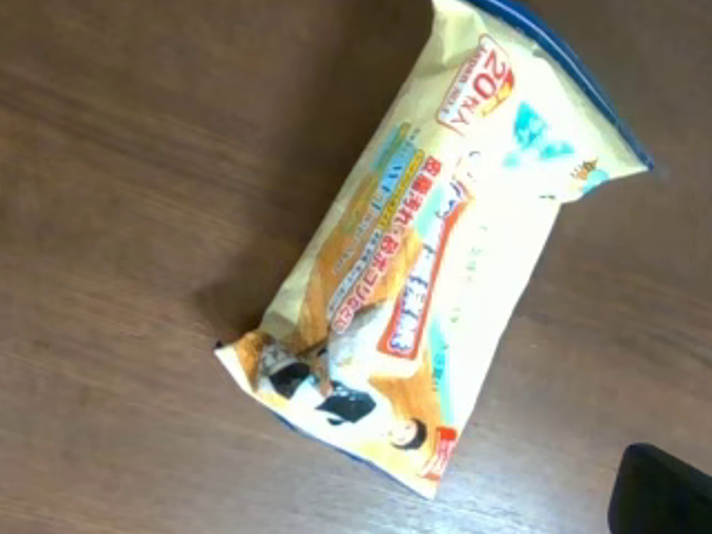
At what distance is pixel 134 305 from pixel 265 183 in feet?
0.271

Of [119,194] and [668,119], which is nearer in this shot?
[119,194]

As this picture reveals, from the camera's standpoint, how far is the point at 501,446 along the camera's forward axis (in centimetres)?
39.5

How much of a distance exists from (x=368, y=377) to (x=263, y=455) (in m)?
0.086

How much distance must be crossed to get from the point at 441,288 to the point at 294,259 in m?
0.069

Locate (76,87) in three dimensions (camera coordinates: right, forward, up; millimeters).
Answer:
(-121, 298, 78)

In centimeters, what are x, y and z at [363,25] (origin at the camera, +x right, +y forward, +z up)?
(0.3, 32.9, 11.1)

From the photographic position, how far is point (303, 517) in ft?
1.216

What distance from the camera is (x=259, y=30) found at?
0.316 metres

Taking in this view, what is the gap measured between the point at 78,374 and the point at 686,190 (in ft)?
1.045

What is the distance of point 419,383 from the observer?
1.088ft

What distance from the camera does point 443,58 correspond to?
0.297 m

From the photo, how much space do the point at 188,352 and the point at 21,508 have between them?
0.355ft

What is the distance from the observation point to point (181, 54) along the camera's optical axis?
1.011 ft

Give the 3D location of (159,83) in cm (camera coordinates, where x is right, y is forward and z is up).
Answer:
(-8.7, 30.8, 8.1)

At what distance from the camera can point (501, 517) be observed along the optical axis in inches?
15.90

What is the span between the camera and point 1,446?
0.320 meters

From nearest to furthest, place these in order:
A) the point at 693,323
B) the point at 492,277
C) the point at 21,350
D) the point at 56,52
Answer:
the point at 56,52
the point at 21,350
the point at 492,277
the point at 693,323

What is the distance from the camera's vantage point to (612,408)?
40.9cm

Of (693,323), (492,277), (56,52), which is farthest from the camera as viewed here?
(693,323)

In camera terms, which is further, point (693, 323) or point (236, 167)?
point (693, 323)

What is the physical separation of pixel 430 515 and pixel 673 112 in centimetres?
24.1

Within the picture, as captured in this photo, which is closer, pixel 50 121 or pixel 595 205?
pixel 50 121
